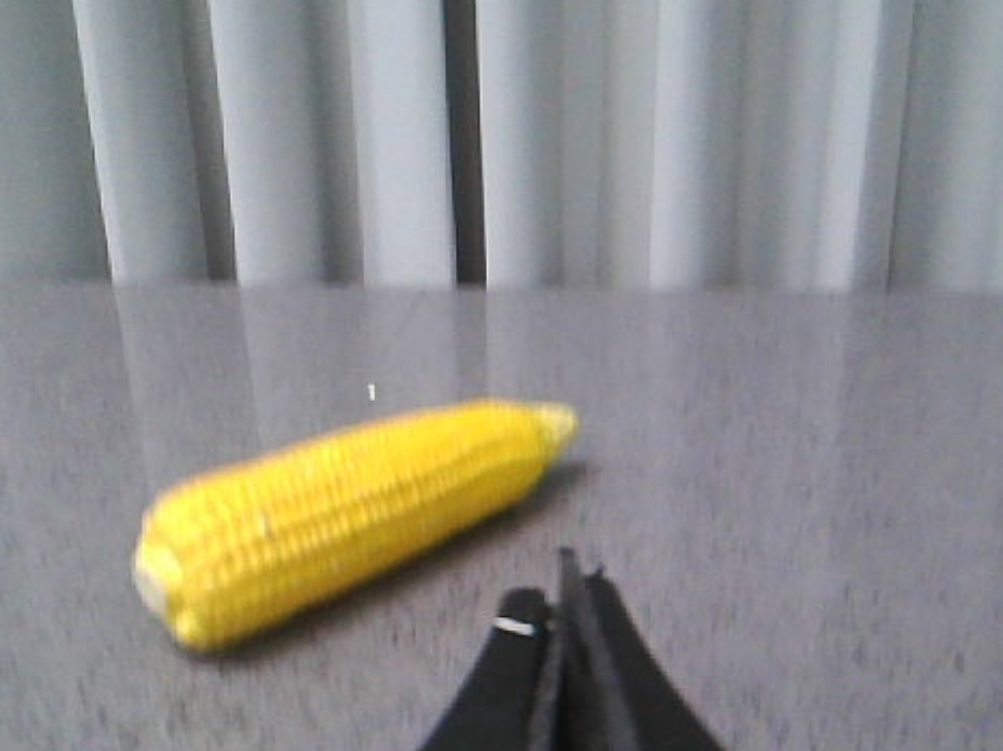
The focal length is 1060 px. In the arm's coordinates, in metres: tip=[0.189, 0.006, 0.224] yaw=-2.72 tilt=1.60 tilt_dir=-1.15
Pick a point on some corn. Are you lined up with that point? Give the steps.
Corn: at (347, 513)
Spot straight below the gripper: below the image
Gap right in the image ≈ -0.073 m
Gap up in the image ≈ 0.208 m
Image right, in the arm's axes = (cos(yaw), sin(yaw)) = (cos(-2.72), sin(-2.72)) = (-0.912, -0.409)
Image up, in the arm's axes = (-sin(yaw), cos(yaw)) = (0.409, -0.912)
Move = gap right · image right + gap up · image up = -0.073 · (-0.912, -0.409) + 0.208 · (0.409, -0.912) = (0.152, -0.160) m
Goal = tip + move = (0.189, 0.006) + (0.152, -0.160) = (0.341, -0.154) m
Length of the move = √(0.152² + (-0.160)²) = 0.221 m
Lined up (within 0.02 m)? 0.221 ≥ 0.02, so no
